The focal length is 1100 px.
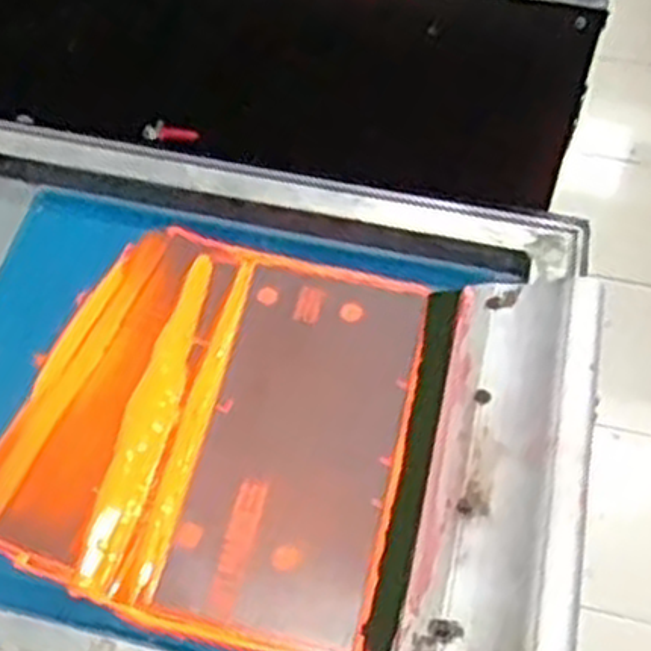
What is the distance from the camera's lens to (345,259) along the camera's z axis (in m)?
0.856

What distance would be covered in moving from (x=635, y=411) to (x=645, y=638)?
0.389 metres

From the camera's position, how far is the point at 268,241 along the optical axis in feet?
2.839

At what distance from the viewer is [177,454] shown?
745 mm

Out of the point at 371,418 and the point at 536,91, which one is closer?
the point at 371,418

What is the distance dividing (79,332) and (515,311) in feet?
1.041

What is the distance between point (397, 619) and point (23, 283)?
0.390m

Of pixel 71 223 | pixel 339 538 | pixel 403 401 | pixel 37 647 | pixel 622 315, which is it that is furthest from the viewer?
pixel 622 315

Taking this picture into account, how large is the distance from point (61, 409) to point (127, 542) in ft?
0.371

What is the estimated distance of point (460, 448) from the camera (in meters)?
0.721

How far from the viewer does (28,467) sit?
0.741 metres

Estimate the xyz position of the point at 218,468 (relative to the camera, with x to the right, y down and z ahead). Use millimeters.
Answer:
(-71, 95, 742)

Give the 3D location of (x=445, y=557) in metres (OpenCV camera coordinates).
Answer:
(0.072, 0.139, 0.682)

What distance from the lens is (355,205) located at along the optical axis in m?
0.862

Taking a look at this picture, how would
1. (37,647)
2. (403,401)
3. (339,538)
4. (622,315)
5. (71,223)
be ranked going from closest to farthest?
1. (37,647)
2. (339,538)
3. (403,401)
4. (71,223)
5. (622,315)

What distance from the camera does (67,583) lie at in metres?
0.691

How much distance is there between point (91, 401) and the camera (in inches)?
30.24

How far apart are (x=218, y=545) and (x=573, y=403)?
24.8 cm

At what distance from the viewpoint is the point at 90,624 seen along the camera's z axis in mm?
671

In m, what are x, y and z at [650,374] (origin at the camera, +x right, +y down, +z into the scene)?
(0.544, 0.080, 1.889)

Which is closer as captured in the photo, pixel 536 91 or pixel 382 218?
pixel 382 218

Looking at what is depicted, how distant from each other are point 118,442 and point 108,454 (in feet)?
0.036
